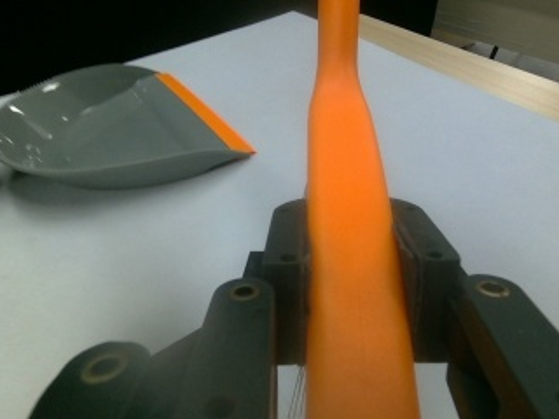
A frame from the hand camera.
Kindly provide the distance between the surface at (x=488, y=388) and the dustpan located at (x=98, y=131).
Roughly 33.5 cm

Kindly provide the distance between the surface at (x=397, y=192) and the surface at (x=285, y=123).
Roughly 11.6 cm

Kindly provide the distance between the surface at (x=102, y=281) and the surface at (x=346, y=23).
Roughly 18.1 cm

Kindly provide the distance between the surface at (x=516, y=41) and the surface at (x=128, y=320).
Roughly 145.3 cm

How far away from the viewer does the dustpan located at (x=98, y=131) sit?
Roughly 32.5 cm

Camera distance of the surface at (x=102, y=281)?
Roughly 21.2 cm

